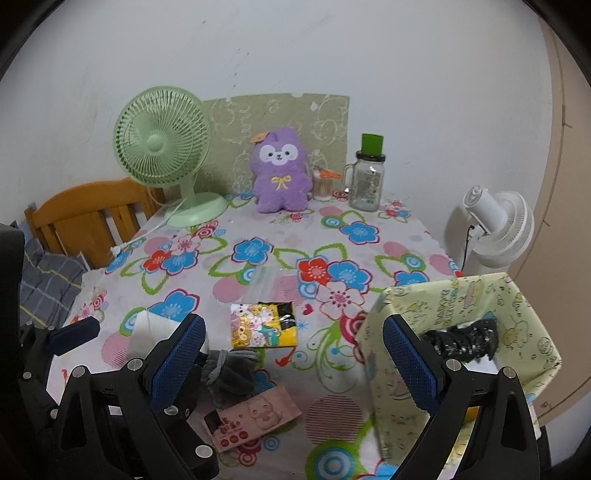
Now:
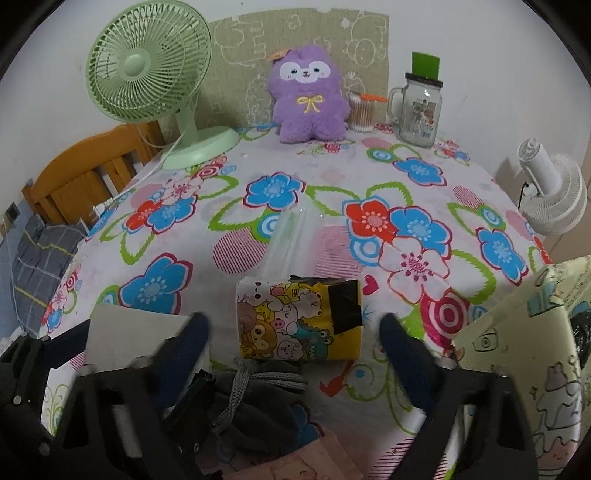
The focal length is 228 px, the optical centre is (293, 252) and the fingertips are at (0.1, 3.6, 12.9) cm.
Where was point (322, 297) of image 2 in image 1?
[274, 311]
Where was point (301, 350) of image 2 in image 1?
[264, 339]
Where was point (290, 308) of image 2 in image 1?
[257, 317]
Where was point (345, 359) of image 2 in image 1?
[289, 346]
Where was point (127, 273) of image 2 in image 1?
[150, 300]
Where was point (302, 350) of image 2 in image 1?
[265, 339]
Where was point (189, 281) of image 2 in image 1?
[197, 306]
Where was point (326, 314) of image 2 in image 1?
[276, 320]
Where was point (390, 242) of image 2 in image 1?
[324, 284]
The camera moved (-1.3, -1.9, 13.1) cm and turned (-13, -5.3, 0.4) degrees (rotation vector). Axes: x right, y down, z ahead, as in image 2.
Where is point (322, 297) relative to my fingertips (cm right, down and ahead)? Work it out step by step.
Same point in image 1: (274, 311)
Lens distortion: small
Without the rotation = (274, 311) rotated by (13, 5.3, -0.4) degrees = (296, 258)
Parallax in y = 258 − 297 = -39 px
Pixels from centre = 258 − 252 = 6 px
Depth = (focal length × move down − pixels from centre × move ahead) ÷ parallax = (228 × (-1.9) − 6 × 13.1) ÷ (-39) = (-433.2 − 78.6) ÷ (-39) = -511.8 ÷ (-39) = 13.1 cm
Right of the camera = (x − centre x) × depth ÷ focal length = (322 − 293) × 13.1 ÷ 228 = 1.7 cm
Down from the camera = (y − centre y) × depth ÷ focal length = (297 − 252) × 13.1 ÷ 228 = 2.6 cm
Offset = (right, down, depth) − fingertips = (1.7, 2.6, 13.1) − (0.1, 3.6, 12.9) = (1.6, -1.0, 0.2) cm
Between the fingers? yes
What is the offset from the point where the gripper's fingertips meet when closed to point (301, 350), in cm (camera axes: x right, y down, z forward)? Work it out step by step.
Same point in image 1: (264, 339)
Lens distortion: small
Without the rotation = (264, 339) rotated by (13, 5.3, -0.4) degrees = (287, 283)
Parallax in y = 283 − 350 = -67 px
Pixels from centre = 283 − 252 = 31 px
Depth = (focal length × move down − pixels from centre × move ahead) ÷ parallax = (228 × (-1.9) − 31 × 13.1) ÷ (-67) = (-433.2 − 406.1) ÷ (-67) = -839.3 ÷ (-67) = 12.5 cm
Right of the camera ≈ 0.5 cm
Down from the camera ≈ 5.7 cm
Offset = (right, down, depth) − fingertips = (0.5, 5.7, 12.5) − (0.1, 3.6, 12.9) = (0.4, 2.1, -0.4) cm
Between the fingers? no
